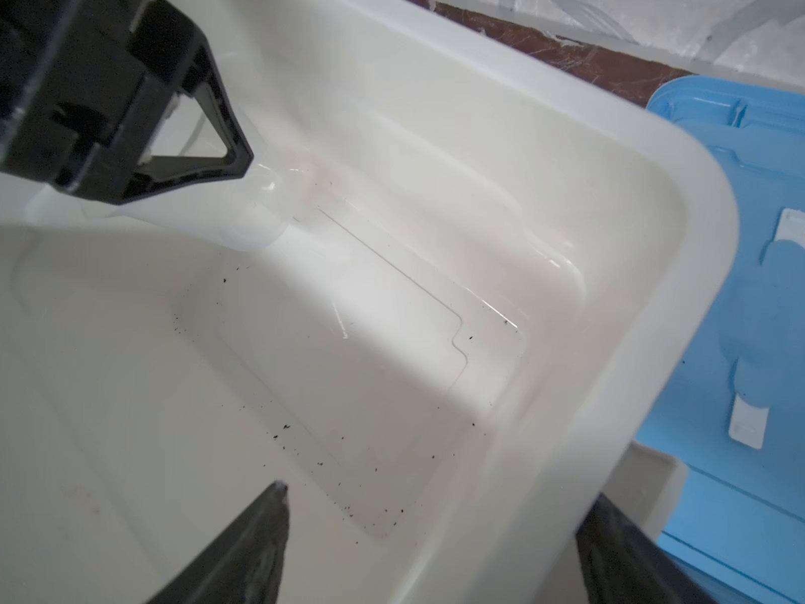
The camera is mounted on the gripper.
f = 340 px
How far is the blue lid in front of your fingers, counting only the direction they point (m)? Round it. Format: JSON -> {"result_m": 0.06}
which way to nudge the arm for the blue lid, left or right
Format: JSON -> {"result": "right"}
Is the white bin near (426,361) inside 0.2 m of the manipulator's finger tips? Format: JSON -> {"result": true}
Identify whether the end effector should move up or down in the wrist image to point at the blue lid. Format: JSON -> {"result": "down"}
